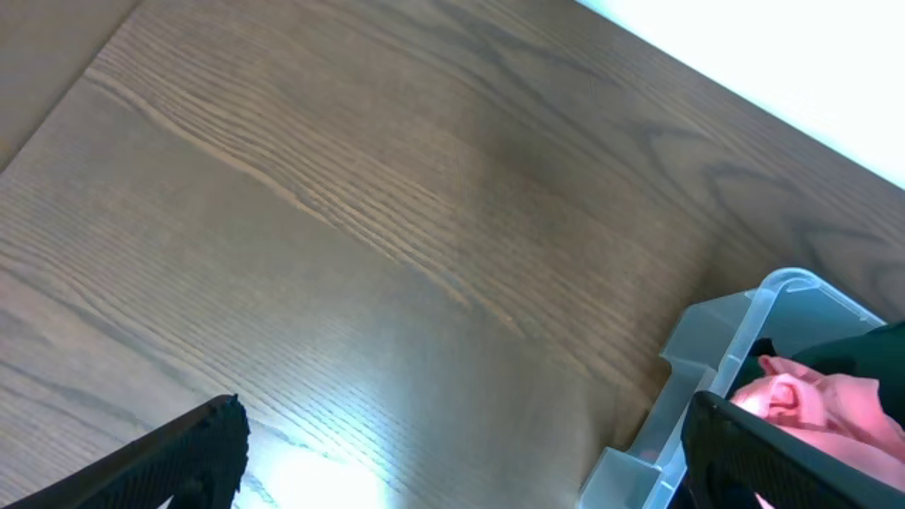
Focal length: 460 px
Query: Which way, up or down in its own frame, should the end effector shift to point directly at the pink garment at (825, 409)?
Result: Down
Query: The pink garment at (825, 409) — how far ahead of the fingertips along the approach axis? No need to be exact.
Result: 14 cm
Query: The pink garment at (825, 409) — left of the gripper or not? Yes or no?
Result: No
